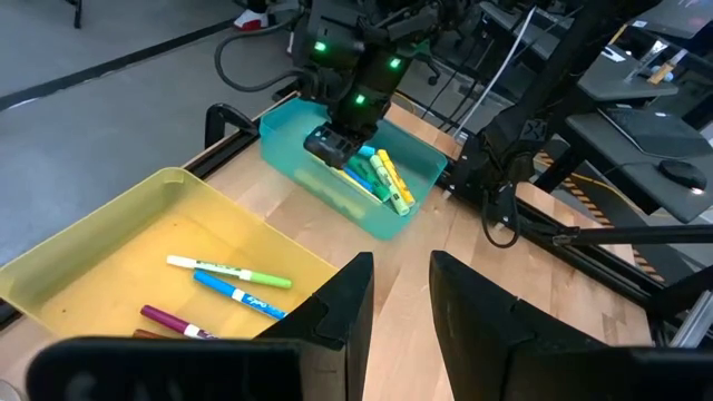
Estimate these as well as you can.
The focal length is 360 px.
### Using the camera on the wrist, should the hand be nudged up or down to point right at the green marker @ (246,274)?
Down.

### Is the green marker @ (246,274) to the gripper's left or to its right?
Left.

### Robot self-check: advance 50 centimetres in gripper direction; still short of the green marker @ (246,274)?
No.

### How should I move, left or right, to get my gripper in line with the yellow tray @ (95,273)?
Left.

### How far forward along the tool axis does the yellow marker @ (404,188) sit relative to the gripper's fingertips?
42 centimetres.

### how much do we shift the wrist sideways to center the fingers on the yellow marker @ (404,188)
6 centimetres right.

